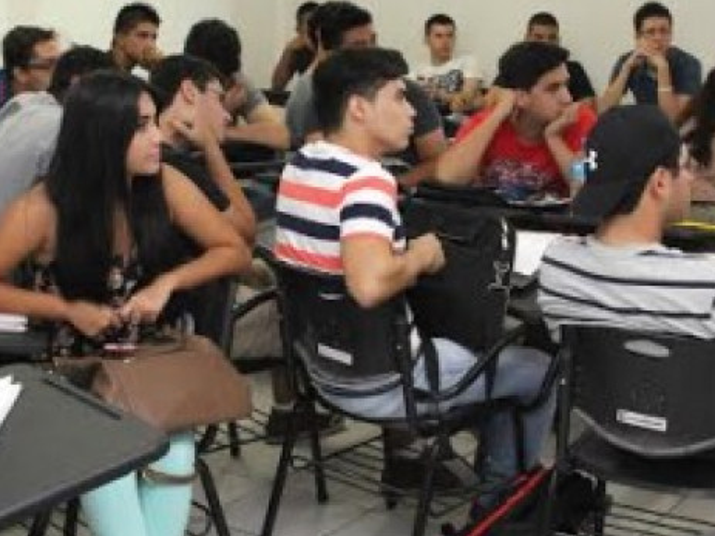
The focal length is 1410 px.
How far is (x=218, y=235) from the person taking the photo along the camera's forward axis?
318 cm

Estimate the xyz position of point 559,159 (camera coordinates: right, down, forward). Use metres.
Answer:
(0.62, -0.33, 4.39)

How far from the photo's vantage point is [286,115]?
197 inches

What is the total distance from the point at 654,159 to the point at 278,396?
1873mm

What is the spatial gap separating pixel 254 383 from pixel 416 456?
41.4 inches

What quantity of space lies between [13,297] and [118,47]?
3002 mm

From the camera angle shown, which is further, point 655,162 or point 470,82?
point 470,82

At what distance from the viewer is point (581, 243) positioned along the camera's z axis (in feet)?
9.58

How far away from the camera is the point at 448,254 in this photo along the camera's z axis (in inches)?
126

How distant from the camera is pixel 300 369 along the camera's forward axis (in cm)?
341

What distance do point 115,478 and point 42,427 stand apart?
19 cm

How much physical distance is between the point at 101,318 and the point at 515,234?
0.94 metres

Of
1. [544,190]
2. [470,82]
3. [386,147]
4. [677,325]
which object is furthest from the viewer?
[470,82]

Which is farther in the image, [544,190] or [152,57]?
[152,57]

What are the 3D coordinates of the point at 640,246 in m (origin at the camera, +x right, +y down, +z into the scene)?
(0.56, -0.04, 2.85)

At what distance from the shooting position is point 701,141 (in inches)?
179

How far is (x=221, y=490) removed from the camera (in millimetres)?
3874

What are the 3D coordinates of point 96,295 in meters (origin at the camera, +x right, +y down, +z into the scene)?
(-0.56, 0.06, 3.00)

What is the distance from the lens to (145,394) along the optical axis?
2.78 m

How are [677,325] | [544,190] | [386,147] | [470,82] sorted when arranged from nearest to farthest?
[677,325] < [386,147] < [544,190] < [470,82]

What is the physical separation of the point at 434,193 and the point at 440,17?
148 inches

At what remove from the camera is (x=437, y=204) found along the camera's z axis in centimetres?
337

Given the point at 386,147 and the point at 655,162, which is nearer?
the point at 655,162
